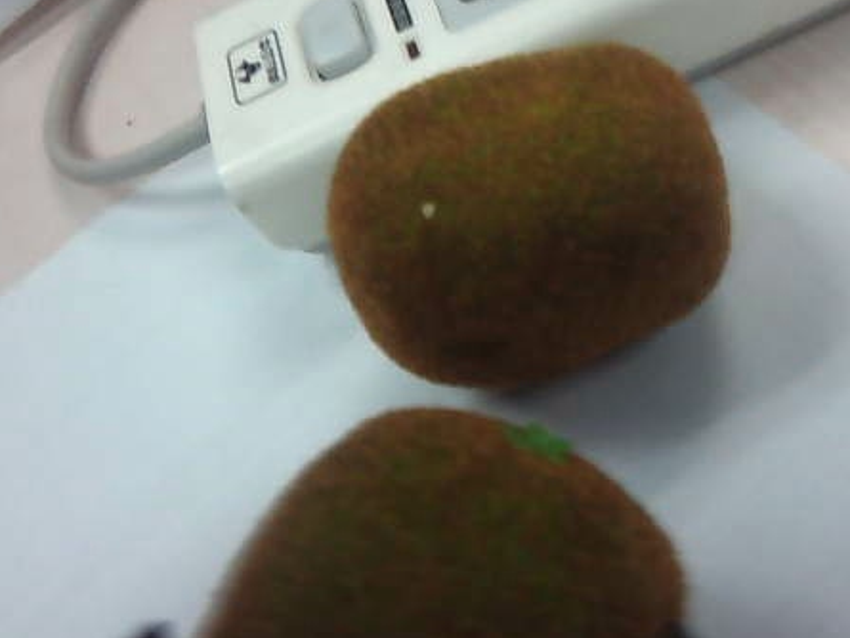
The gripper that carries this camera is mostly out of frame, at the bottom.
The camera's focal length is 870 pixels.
1. Report fingertip-to-kiwi at <451, 591> range. Answer in a sentence.
From the fingertips, the distance to the kiwi at <451, 591> comes to 1.1 cm.
